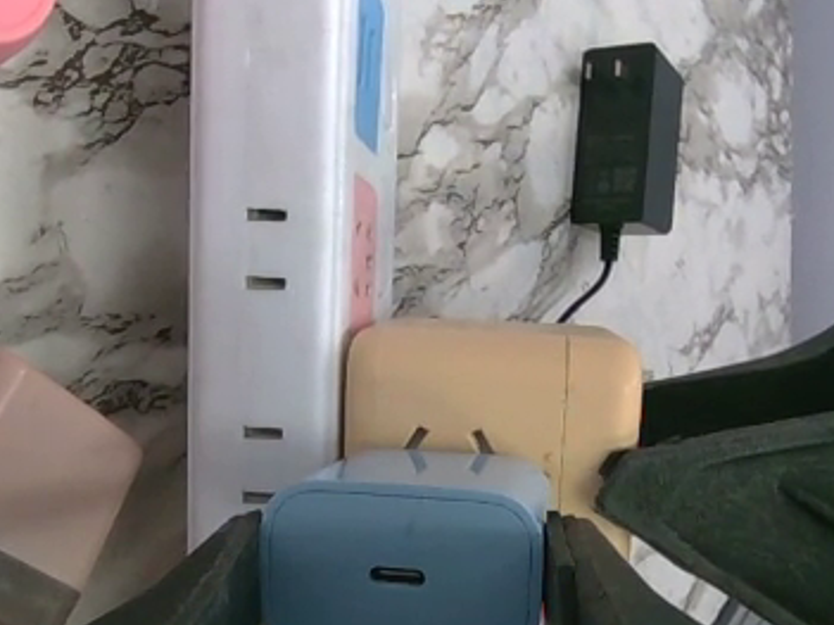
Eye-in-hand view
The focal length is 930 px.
> Scanning the photo from the right edge inward, does the black adapter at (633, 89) show up later than the blue charger?
No.
> If the rule is 'grab the black adapter unless it is closer to the camera than the blue charger', should the black adapter be grabbed?
Yes.
> From the camera's view, the space between the blue charger and the black adapter lies on which side of the black adapter, right or left?
Left.
> To make 'the black adapter is ___ the camera than the blue charger' true, which would you put in the blank, closer to or farther from?
Farther from.
